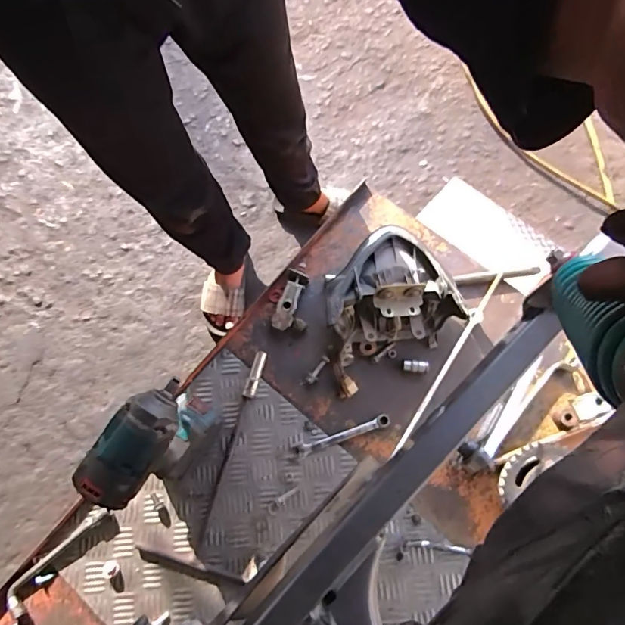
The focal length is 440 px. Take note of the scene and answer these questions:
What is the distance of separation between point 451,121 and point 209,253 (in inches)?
33.89

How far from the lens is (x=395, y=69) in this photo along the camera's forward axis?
4.609 feet

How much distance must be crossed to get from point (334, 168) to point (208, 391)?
831mm

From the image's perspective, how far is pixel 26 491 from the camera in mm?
1034

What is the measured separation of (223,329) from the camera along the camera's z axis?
3.718 ft

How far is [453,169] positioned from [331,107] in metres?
0.41

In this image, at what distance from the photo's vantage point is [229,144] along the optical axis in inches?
51.70

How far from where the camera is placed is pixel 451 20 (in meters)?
0.26

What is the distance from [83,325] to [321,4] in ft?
4.10

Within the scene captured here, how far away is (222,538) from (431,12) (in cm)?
66.4

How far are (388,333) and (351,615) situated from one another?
0.42 m

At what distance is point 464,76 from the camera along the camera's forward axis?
1381mm

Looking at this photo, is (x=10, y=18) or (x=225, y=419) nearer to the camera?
(x=10, y=18)

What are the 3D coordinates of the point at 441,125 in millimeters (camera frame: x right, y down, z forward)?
(392, -568, 1349)

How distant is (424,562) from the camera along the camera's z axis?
2.094 ft

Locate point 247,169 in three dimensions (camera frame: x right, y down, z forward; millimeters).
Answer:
(-193, -419, 1279)

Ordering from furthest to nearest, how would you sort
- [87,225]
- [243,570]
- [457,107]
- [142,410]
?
[457,107] → [87,225] → [243,570] → [142,410]

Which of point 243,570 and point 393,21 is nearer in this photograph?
point 243,570

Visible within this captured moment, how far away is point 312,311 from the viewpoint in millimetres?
733

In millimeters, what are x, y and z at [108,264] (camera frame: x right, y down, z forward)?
(-560, -132, 1182)

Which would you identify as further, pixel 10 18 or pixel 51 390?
pixel 51 390

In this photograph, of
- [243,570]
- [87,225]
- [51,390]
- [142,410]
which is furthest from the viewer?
[87,225]

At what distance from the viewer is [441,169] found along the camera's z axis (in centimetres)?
130.2
